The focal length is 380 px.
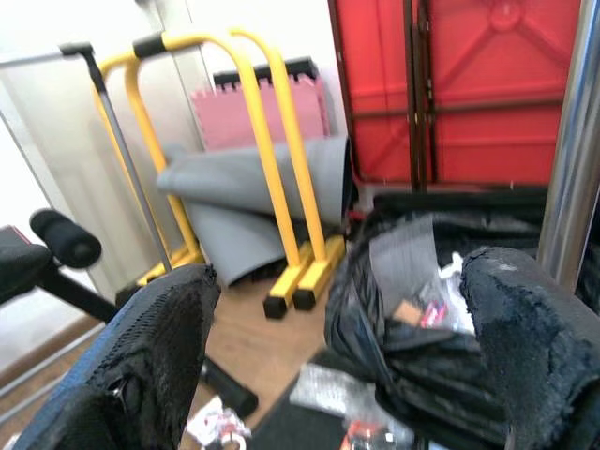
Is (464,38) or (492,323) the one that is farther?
(464,38)

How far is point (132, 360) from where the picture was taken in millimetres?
63

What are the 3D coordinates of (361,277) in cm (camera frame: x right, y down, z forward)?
(11.2, 10.4, 69.8)

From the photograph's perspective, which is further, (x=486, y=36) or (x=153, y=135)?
(x=153, y=135)

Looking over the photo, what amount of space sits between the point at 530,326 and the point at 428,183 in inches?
43.59

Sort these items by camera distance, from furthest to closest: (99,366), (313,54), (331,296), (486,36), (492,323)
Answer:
1. (313,54)
2. (486,36)
3. (331,296)
4. (492,323)
5. (99,366)

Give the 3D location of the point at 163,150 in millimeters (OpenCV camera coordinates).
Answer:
(-469, -242, 1298)

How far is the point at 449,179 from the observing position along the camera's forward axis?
109.9 centimetres

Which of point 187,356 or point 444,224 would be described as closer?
point 187,356

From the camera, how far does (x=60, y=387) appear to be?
59 millimetres

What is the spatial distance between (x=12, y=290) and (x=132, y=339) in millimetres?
585

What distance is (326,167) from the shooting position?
3.595 ft

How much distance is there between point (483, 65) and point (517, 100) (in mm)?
119

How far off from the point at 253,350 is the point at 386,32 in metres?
0.906

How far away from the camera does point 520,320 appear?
0.238ft

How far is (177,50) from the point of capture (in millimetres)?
989

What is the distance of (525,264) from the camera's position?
3.15 inches

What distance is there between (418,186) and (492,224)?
368 millimetres

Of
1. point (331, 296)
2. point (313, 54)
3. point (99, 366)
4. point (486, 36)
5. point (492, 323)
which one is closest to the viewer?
point (99, 366)

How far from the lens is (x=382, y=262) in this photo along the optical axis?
0.735 metres

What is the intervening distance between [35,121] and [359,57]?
95.4 centimetres

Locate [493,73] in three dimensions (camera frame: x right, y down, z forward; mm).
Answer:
(471, -360, 924)

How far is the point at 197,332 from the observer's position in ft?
0.283
